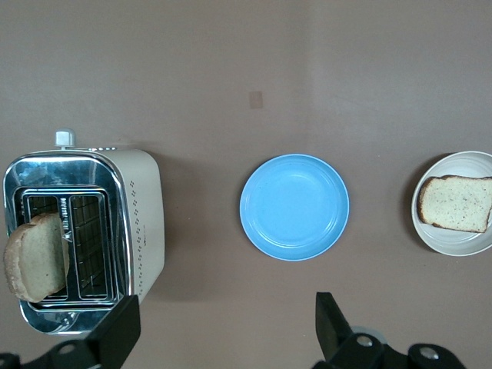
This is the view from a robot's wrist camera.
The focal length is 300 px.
### Given that the blue plate at (x=294, y=206) won't move, must the toaster go left or right to reach it?
(1) left (2) right
2

### With an aperture of 35 centimetres, is the gripper too narrow for the blue plate at (x=294, y=206)?
(1) No (2) Yes
1

